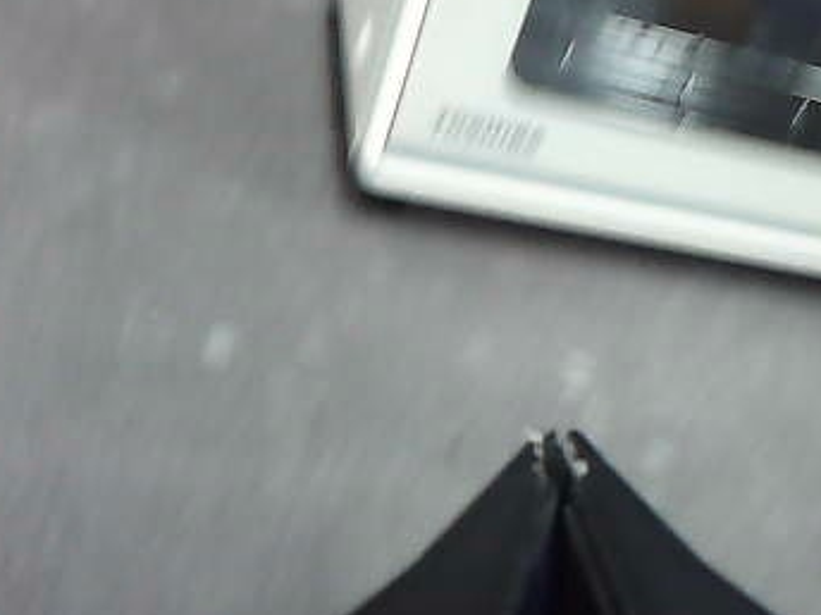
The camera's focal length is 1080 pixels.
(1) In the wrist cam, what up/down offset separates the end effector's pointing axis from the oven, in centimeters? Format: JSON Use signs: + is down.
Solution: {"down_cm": -0.7}
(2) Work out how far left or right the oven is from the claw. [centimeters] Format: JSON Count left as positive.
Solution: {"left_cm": -8.7}
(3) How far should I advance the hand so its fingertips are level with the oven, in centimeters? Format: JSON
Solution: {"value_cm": 28.6}
